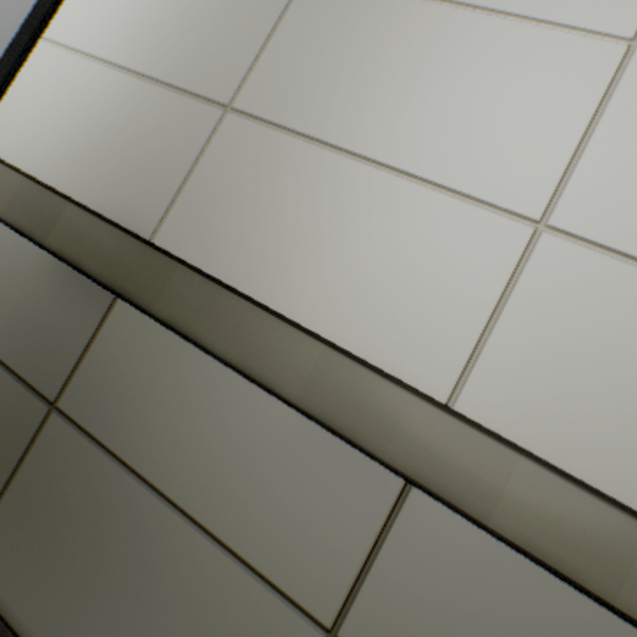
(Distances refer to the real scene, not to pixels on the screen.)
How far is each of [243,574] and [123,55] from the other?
167cm

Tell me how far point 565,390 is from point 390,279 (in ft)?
1.55

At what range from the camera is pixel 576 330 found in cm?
115

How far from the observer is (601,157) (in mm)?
1201

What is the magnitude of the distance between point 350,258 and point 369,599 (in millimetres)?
768

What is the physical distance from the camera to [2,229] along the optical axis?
1977 mm

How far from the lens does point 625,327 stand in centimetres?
111

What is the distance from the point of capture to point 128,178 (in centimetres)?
180

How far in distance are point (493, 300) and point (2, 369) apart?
58.2 inches

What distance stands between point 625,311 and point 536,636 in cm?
66

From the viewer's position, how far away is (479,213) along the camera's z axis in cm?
129

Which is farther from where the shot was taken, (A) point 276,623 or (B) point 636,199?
(A) point 276,623

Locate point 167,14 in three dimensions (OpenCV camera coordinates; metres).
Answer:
(-0.50, -1.03, 1.90)

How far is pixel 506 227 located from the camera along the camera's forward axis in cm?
126

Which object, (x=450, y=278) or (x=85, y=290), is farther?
(x=85, y=290)

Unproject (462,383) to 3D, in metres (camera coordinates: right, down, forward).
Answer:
(0.32, 0.14, 1.23)

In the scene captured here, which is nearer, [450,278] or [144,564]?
[450,278]

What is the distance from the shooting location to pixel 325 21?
1.62 metres

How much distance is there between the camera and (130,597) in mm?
1458

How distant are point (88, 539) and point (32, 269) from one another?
85 cm

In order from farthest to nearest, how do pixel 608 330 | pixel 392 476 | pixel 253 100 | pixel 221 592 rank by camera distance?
pixel 253 100 → pixel 221 592 → pixel 392 476 → pixel 608 330

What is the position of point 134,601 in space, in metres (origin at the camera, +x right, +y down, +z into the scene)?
(-0.43, 0.68, 1.45)

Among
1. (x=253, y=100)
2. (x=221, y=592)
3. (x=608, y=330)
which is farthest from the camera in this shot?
(x=253, y=100)
